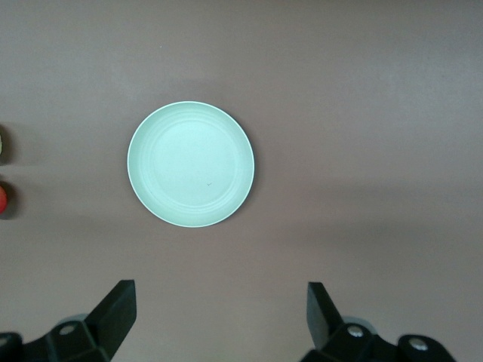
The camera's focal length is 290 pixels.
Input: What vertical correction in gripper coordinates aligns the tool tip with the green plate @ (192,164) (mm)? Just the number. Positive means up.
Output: 48
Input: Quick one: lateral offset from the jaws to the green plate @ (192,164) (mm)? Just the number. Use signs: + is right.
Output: -80
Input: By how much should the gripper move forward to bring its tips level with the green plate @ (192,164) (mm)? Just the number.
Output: 380
